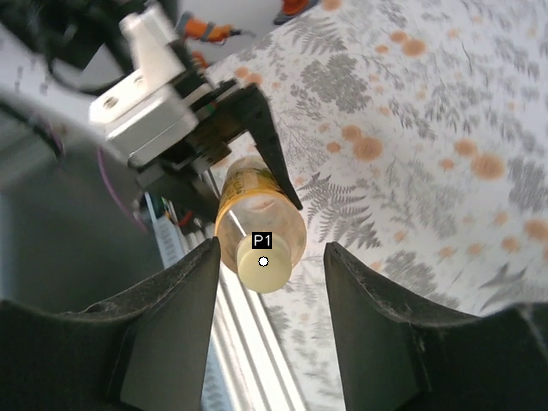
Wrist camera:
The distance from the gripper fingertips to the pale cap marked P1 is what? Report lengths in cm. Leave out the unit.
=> 3.2
